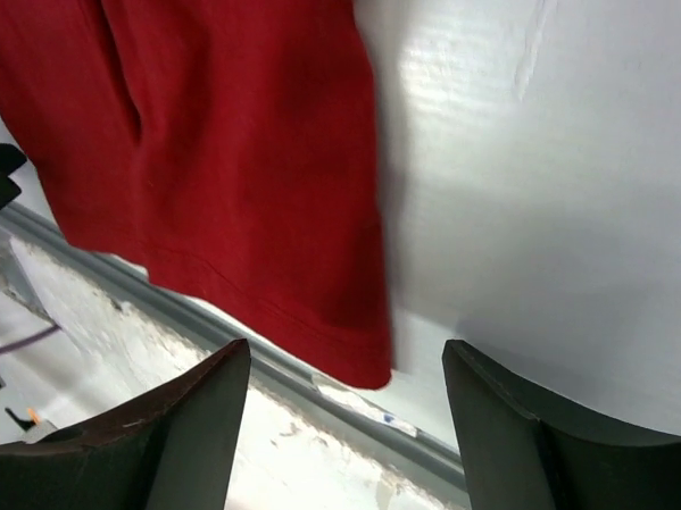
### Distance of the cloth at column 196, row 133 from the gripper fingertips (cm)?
9.2

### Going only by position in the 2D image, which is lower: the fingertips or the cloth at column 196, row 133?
the fingertips

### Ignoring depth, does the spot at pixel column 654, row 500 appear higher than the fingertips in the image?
no

